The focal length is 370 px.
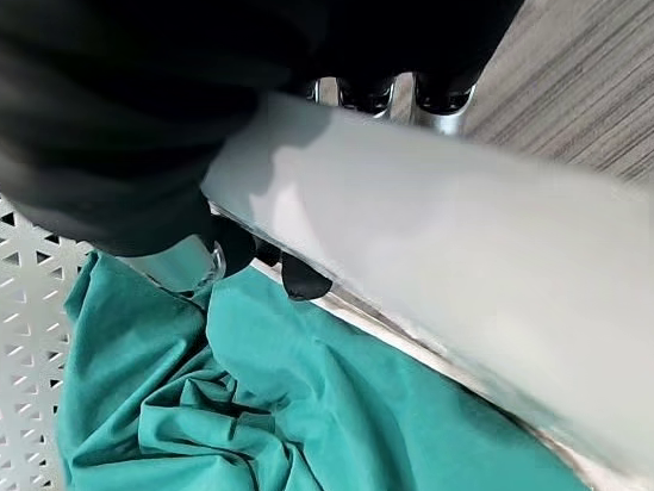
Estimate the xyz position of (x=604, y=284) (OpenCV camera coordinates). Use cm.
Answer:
(3.3, 0.5, 4.5)

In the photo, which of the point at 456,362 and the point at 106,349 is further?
the point at 106,349

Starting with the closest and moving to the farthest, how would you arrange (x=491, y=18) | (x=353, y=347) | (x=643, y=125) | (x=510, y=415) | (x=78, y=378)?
(x=491, y=18)
(x=510, y=415)
(x=353, y=347)
(x=78, y=378)
(x=643, y=125)

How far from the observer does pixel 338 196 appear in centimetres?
6.3

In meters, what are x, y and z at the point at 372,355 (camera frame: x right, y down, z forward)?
(0.015, 0.037, 0.124)

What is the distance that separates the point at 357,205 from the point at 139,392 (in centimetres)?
15.7

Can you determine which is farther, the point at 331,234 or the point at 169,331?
the point at 169,331

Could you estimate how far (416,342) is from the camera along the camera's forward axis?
11.2 centimetres

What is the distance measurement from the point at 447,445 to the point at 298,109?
0.325 feet

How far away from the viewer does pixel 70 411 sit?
160mm

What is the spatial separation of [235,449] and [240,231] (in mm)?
106

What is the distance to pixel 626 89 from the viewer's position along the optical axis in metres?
0.65

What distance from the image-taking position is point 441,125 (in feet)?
0.33

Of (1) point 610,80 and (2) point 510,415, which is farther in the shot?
(1) point 610,80

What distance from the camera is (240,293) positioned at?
0.528ft

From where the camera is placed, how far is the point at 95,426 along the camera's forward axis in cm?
16.3

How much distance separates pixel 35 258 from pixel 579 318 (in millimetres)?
201

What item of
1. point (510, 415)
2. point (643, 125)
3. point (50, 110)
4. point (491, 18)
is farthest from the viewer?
point (643, 125)

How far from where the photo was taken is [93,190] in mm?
58

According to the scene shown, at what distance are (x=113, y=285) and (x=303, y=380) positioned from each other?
0.09m

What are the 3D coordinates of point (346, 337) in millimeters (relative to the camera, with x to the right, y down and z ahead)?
(7, 32, 129)

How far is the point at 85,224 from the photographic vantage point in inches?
2.50

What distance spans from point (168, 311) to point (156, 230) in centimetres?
12.0
